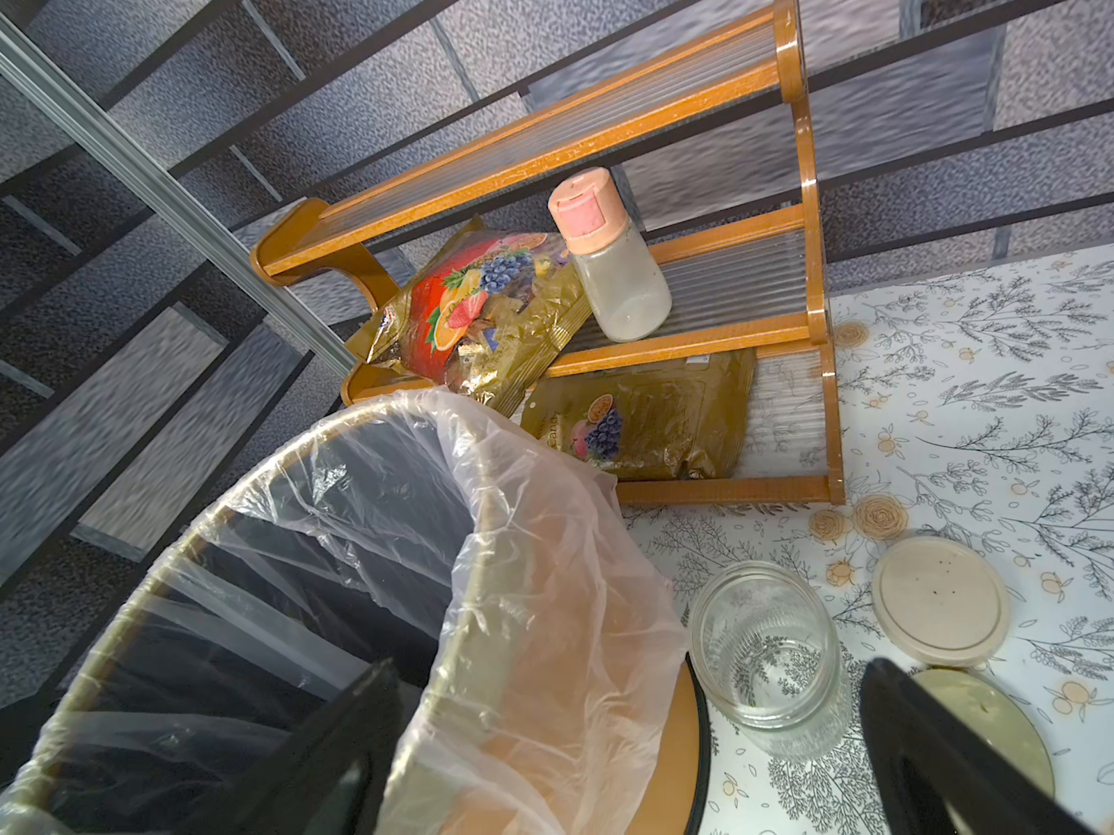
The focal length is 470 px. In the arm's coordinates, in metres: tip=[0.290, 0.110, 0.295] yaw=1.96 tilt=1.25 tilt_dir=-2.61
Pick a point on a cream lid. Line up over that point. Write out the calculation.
Cream lid: at (940, 593)
Spot straight below the gripper: (807, 830)
Offset right in the picture ≈ 0.119 m
Offset up in the picture ≈ 0.113 m
Picture right, in the arm's axes = (cos(yaw), sin(yaw)) = (cos(1.96), sin(1.96)) = (-0.379, 0.925)
Picture up, in the arm's axes = (-sin(yaw), cos(yaw)) = (-0.925, -0.379)
Move = offset right * picture right + offset up * picture up = 0.119 * (-0.379, 0.925) + 0.113 * (-0.925, -0.379) = (-0.150, 0.067) m
New position = tip + move = (0.290, 0.110) + (-0.150, 0.067) = (0.140, 0.177) m
Length of the move = sqrt((-0.150)^2 + 0.067^2) = 0.164 m
Lined up before the move (within 0.02 m)? 0.164 >= 0.02, so no
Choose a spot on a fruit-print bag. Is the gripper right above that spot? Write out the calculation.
Fruit-print bag: at (476, 325)
Spot straight below the gripper: (807, 830)
Offset right in the picture ≈ -0.175 m
Offset up in the picture ≈ 0.306 m
Picture right, in the arm's axes = (cos(yaw), sin(yaw)) = (cos(1.96), sin(1.96)) = (-0.379, 0.925)
Picture up, in the arm's axes = (-sin(yaw), cos(yaw)) = (-0.925, -0.379)
Move = offset right * picture right + offset up * picture up = -0.175 * (-0.379, 0.925) + 0.306 * (-0.925, -0.379) = (-0.217, -0.278) m
New position = tip + move = (0.290, 0.110) + (-0.217, -0.278) = (0.073, -0.168) m
Length of the move = sqrt((-0.217)^2 + (-0.278)^2) = 0.353 m
Lined up (within 0.02 m)? 0.353 >= 0.02, so no
